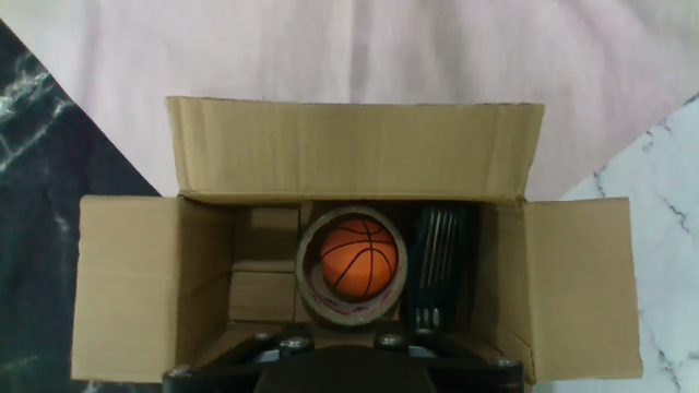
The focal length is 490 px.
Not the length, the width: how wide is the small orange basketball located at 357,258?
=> 6.2 cm
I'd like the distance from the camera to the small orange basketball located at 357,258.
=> 36.5 cm
